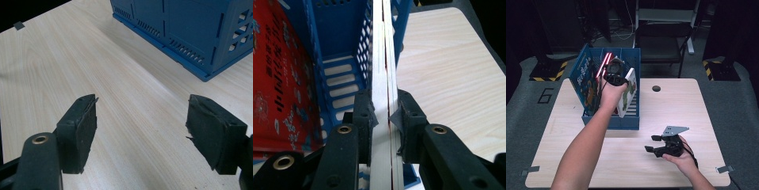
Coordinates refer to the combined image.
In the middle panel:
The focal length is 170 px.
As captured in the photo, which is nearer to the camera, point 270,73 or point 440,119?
point 270,73

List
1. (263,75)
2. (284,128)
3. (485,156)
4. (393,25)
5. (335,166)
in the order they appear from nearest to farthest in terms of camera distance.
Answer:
(335,166), (263,75), (284,128), (393,25), (485,156)

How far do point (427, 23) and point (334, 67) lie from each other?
273 millimetres

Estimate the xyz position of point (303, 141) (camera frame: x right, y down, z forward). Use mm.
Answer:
(-89, 54, 193)

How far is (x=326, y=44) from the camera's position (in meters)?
0.312

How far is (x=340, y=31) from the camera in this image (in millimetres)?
293

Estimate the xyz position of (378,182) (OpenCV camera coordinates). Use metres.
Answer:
(-0.001, 0.038, 0.074)

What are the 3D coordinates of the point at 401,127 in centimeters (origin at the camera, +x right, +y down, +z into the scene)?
(1.1, 1.6, 8.6)

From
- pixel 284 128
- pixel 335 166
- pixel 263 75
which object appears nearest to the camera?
pixel 335 166

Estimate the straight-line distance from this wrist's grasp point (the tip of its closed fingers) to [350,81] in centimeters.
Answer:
23.9

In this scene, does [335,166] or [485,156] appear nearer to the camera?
[335,166]

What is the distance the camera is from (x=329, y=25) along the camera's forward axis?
0.270m

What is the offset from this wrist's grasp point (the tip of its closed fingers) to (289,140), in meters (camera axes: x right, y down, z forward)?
(-0.087, 0.036, 0.044)

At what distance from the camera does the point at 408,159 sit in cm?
8.2

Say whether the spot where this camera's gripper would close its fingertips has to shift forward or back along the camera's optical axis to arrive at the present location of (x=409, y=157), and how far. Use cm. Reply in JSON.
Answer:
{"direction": "back", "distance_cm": 3.2}

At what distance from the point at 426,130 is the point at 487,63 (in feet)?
1.505

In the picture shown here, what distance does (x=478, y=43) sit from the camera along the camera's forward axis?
469 millimetres

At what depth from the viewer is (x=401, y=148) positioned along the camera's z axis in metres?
0.083

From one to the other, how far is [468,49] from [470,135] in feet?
0.727

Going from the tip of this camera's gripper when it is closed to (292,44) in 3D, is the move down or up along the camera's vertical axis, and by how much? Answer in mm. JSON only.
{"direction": "up", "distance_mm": 75}

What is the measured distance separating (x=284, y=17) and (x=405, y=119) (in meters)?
0.218

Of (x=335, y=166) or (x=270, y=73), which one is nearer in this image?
(x=335, y=166)

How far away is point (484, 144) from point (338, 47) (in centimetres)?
35.2

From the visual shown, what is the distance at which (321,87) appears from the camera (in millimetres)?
320

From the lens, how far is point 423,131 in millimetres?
75

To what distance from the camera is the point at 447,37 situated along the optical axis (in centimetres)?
45.1

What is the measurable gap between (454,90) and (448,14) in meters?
0.232
